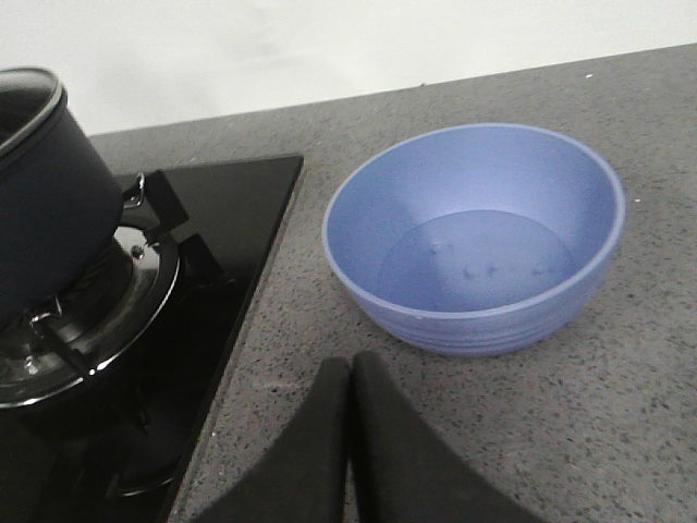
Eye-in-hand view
The camera is separated from the light blue bowl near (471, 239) by 13.1 inches.
The gap from the gripper tips to the pot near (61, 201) is around 10.2 inches.
The left/right displacement of the light blue bowl relative to the tool tip is 3.0 inches right.
